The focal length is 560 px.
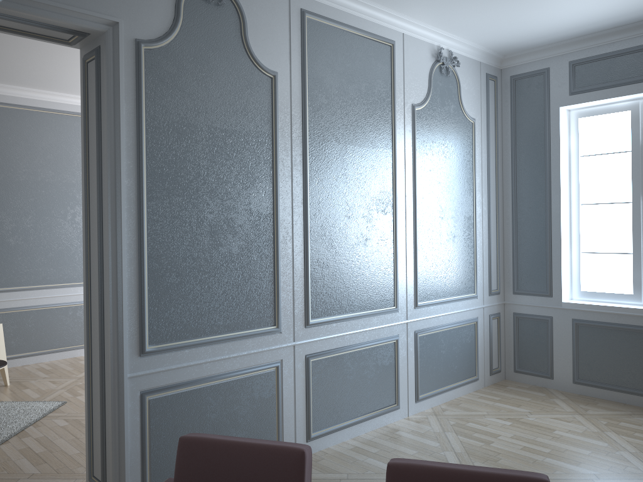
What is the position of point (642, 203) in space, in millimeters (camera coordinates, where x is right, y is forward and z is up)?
(2387, 4146, 211)

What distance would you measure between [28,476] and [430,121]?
3.36 meters

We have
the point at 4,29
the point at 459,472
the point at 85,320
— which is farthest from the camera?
the point at 85,320

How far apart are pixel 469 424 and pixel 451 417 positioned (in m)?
0.17

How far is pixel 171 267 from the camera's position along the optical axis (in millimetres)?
2636

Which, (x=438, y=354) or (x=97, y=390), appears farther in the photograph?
(x=438, y=354)

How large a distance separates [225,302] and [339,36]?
1772 mm

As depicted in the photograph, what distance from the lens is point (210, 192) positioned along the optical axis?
9.14ft

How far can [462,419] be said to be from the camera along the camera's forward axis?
12.4 feet

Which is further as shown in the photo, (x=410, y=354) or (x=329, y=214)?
(x=410, y=354)

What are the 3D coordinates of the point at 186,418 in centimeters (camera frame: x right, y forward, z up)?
(-65, 268, -90)

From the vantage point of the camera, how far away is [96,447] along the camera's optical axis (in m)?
2.58

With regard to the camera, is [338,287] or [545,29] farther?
[545,29]

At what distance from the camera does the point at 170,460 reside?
263cm

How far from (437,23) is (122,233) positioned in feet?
8.77

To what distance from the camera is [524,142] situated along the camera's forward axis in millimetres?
4623

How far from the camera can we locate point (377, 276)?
3651mm

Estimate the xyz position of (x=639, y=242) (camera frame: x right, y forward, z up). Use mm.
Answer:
(2371, 4151, -84)

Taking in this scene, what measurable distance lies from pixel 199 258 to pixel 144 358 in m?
0.53

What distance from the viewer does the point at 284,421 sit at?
3.10 metres

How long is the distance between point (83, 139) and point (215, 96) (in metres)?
0.66

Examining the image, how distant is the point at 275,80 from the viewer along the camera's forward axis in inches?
121

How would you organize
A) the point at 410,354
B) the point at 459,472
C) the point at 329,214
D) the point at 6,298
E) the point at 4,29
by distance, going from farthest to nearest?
the point at 6,298 > the point at 410,354 > the point at 329,214 > the point at 4,29 > the point at 459,472
